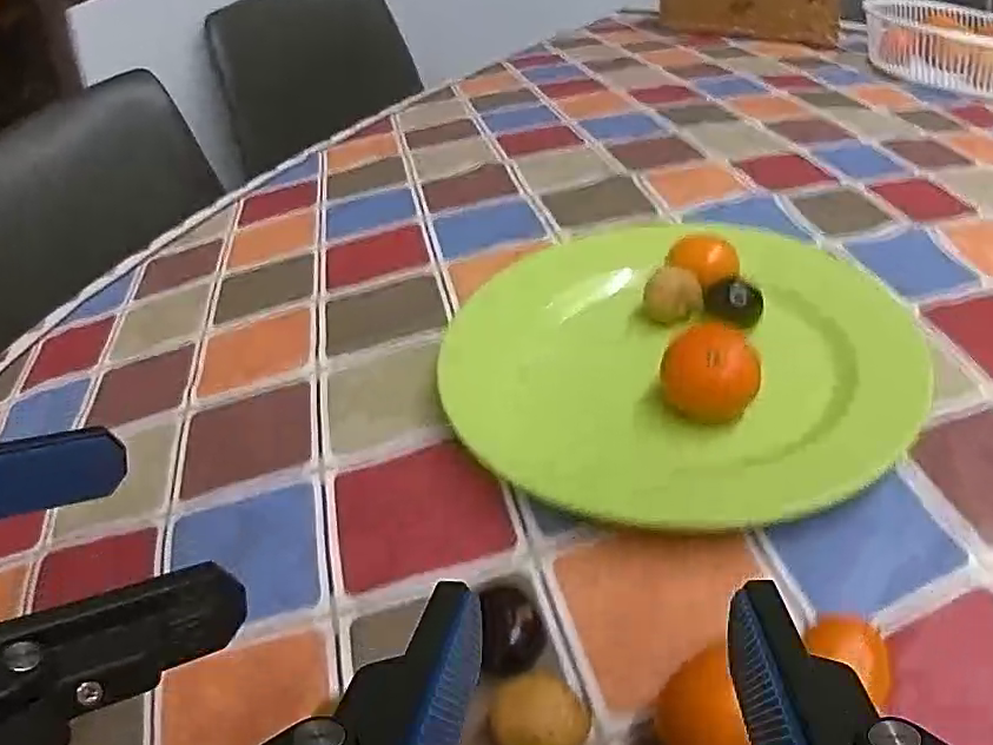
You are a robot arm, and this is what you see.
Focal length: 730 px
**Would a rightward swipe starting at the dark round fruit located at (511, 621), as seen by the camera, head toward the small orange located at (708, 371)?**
yes

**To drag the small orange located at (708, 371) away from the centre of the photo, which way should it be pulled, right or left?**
right

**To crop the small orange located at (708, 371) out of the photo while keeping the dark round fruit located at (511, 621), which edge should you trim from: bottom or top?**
top

